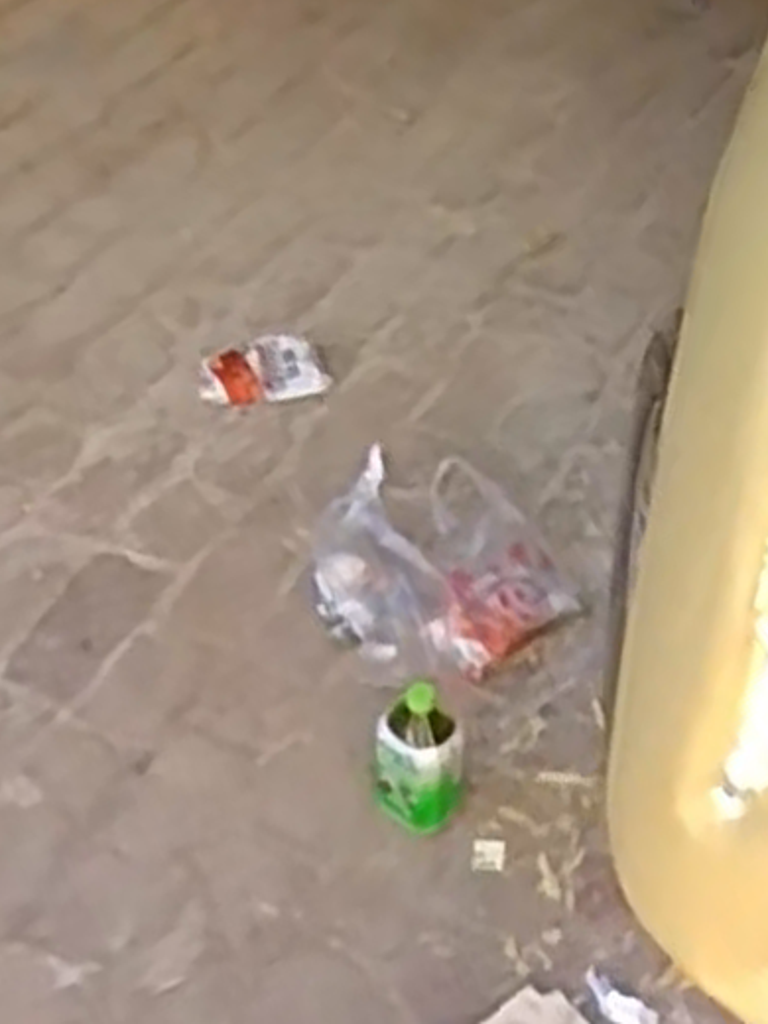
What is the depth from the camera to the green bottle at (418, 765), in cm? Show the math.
Edges: (422, 679), (417, 831)
Actual size across the line of sight ~ 16.5 cm
Apparent size = sqrt((422 - 417)**2 + (831 - 679)**2) = 152 px
Focal length ~ 1480 px
Depth = focal length * actual size / apparent size = 1480 * 16.5 / 152 = 160.7 cm
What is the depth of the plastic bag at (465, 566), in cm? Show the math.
Edges: (316, 604), (581, 605)
Actual size across the line of sight ~ 34.2 cm
Apparent size = sqrt((581 - 316)**2 + (605 - 604)**2) = 265 px
Depth = focal length * actual size / apparent size = 1480 * 34.2 / 265 = 191.0 cm
